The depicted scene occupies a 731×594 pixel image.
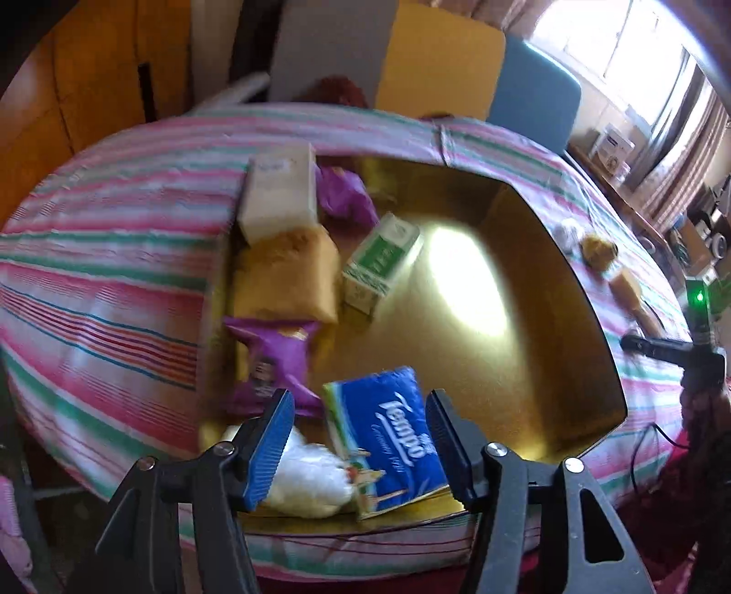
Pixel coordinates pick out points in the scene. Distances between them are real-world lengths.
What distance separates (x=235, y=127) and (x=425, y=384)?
1.497 feet

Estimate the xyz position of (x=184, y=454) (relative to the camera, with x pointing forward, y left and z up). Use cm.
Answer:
(13.4, 10.8, -8.3)

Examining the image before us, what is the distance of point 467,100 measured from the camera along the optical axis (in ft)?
2.201

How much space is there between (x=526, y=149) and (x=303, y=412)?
582mm

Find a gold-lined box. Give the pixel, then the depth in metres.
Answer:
(589,320), 0.177 metres

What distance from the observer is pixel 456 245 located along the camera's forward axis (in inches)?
10.24

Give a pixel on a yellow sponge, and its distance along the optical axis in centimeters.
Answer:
(283, 273), 16.2 centimeters

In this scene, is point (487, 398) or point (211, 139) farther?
point (211, 139)

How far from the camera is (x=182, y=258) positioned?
207 millimetres

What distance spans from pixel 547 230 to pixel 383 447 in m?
0.241

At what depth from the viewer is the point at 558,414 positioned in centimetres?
18.4

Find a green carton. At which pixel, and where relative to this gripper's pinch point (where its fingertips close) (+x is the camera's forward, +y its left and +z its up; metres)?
(381, 260), offset (0.052, -0.015, 0.073)

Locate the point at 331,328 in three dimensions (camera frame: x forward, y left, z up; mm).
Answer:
(193, 20, -7)

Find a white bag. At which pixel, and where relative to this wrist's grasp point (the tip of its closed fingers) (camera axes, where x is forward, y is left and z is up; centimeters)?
(310, 475), offset (-2.2, 2.1, -3.4)

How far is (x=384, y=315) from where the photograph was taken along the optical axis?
8.11 inches

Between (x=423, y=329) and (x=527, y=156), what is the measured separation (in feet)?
1.496

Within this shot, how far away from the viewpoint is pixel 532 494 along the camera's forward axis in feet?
0.196

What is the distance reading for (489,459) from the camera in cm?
6.9

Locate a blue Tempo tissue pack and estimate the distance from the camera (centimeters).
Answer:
(389, 438), 13.2 centimeters

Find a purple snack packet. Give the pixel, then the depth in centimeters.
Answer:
(273, 360), 13.7 centimeters

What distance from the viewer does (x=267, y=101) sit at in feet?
2.350

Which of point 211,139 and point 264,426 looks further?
point 211,139

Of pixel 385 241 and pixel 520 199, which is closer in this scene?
pixel 385 241
